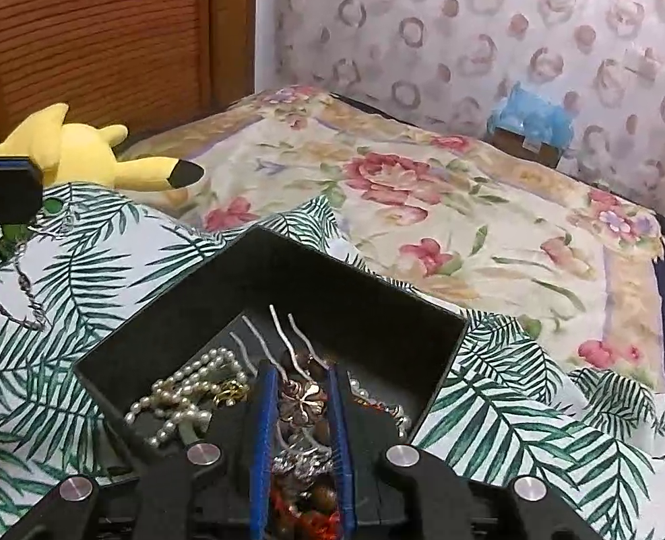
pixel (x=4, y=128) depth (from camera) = 677 millimetres.
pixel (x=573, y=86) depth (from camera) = 1494 millimetres.
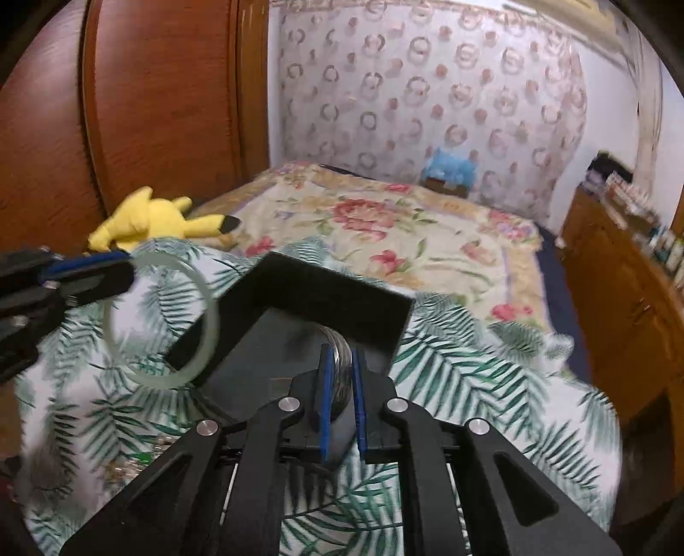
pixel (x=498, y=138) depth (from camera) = 1349 millimetres.
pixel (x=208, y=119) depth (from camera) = 876 millimetres.
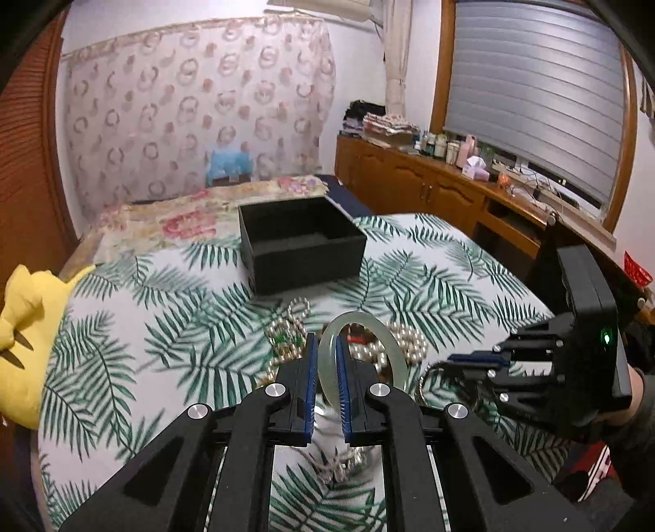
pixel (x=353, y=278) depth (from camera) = 308 millimetres.
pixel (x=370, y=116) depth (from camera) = 1616 millimetres.
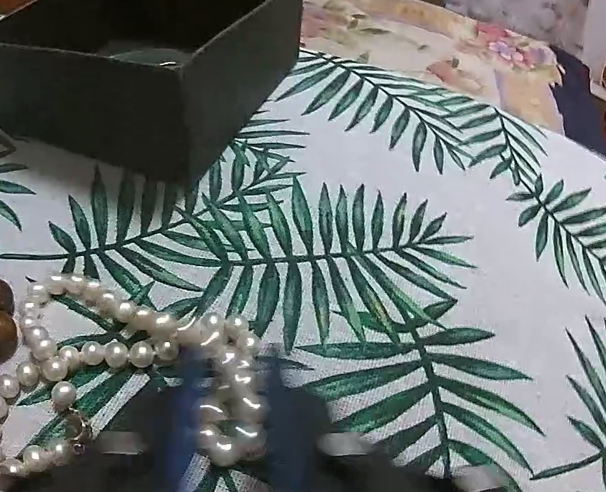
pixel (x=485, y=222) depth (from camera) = 182 millimetres.
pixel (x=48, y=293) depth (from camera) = 136 millimetres.
